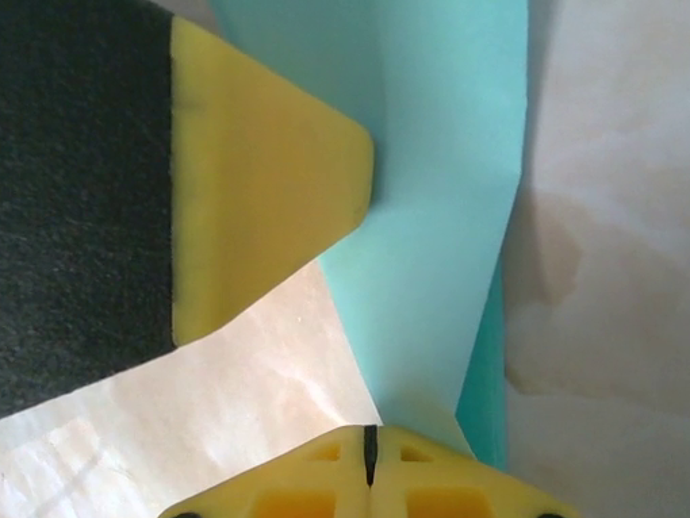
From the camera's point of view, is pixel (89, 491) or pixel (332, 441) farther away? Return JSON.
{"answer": "pixel (89, 491)"}
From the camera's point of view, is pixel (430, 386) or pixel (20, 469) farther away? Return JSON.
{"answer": "pixel (20, 469)"}
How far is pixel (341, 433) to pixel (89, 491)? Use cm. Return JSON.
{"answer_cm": 12.2}
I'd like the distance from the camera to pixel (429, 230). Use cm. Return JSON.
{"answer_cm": 8.4}
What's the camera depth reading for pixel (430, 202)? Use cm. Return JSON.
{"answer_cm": 8.3}
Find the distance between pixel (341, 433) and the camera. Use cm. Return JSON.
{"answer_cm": 8.7}
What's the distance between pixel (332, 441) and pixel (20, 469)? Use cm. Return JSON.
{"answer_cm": 16.6}
